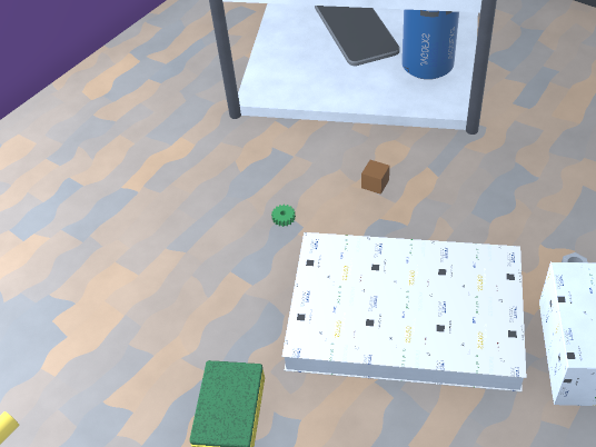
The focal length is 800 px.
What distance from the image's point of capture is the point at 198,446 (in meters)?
0.757

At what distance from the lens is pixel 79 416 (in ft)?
2.651

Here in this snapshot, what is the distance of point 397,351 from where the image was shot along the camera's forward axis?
79.8 cm

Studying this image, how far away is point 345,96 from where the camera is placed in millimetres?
1074

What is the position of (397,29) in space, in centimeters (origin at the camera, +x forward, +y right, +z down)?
(116.1, 14.5, -28.2)

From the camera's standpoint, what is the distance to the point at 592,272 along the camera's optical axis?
79.0 cm

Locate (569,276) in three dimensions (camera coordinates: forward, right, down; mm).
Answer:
(789, 270, 52)

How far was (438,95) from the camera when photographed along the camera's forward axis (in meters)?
1.063

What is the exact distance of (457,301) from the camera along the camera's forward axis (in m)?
0.832

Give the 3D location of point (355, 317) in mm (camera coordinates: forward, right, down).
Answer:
(828, 60, 98)

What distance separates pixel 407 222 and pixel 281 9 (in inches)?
17.65

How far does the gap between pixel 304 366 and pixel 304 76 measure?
45.6 centimetres

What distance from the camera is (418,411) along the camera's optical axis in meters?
0.785

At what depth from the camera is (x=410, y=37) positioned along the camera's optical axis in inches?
40.96
